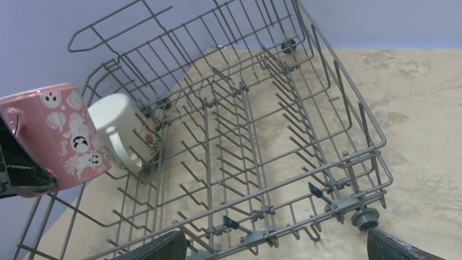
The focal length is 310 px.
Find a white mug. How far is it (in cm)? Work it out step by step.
Pixel: (122, 131)
Edge pixels: (105, 97), (148, 165)
Apparent size = √((148 − 105)² + (165 − 97)²) = 80 px
Physical size ≈ 15.0 cm
Distance = focal length × physical size ÷ apparent size = 310 × 15.0 ÷ 80 = 58.1 cm
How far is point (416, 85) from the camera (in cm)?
54.3
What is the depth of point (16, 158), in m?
0.31
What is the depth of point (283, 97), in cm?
64.4
